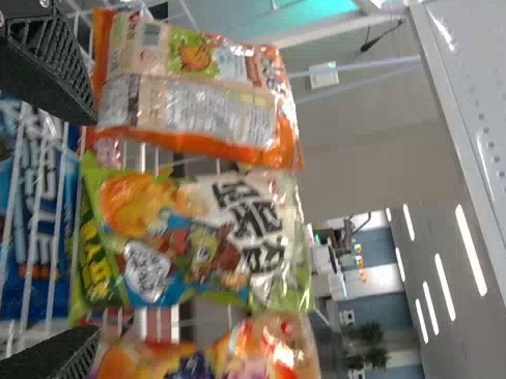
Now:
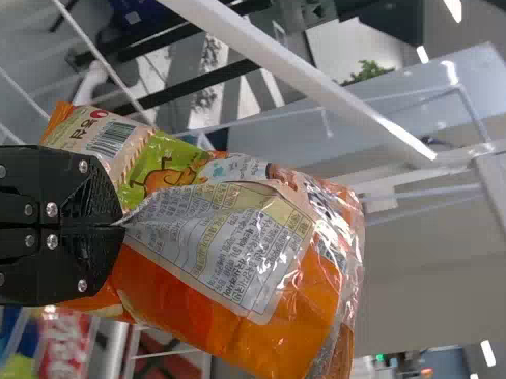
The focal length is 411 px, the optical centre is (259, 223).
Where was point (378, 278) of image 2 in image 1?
[322, 150]
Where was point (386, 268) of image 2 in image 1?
[328, 141]
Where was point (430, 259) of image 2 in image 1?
[367, 131]
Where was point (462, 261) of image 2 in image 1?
[394, 132]
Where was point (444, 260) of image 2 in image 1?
[378, 131]
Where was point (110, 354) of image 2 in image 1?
[138, 167]
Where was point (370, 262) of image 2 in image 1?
[314, 136]
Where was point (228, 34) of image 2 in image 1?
out of view
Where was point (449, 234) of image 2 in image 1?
[384, 108]
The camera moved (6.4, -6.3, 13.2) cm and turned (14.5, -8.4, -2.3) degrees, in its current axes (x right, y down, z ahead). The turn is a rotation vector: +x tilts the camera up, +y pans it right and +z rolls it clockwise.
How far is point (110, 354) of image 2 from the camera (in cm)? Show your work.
Same point in image 1: (138, 167)
Lens distortion: small
With the camera's turn undone = (138, 167) rotated by (-14.5, 8.4, 2.3) degrees = (202, 268)
Disparity in x = 202 - 110 = 92 px
Pixels from centre = 202 - 259 = -57 px
Depth = (focal length * move right - pixels from centre * move ahead) / disparity = (411 * 6.4 - (-57) * 13.2) / 92 = (2630.4 - (-752.4)) / 92 = 3382.8 / 92 = 36.8 cm
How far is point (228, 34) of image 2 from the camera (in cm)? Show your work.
Same point in image 1: out of view, so can't triangulate
Depth ~ 26.2 cm
